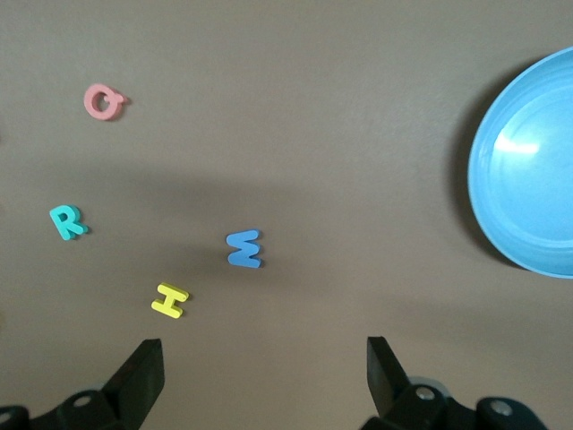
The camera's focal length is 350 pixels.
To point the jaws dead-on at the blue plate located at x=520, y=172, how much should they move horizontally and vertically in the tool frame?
right: 222 mm, up: 82 mm
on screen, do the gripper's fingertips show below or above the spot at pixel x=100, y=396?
above
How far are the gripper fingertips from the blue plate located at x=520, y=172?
283 mm
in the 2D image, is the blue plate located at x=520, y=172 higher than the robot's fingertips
yes
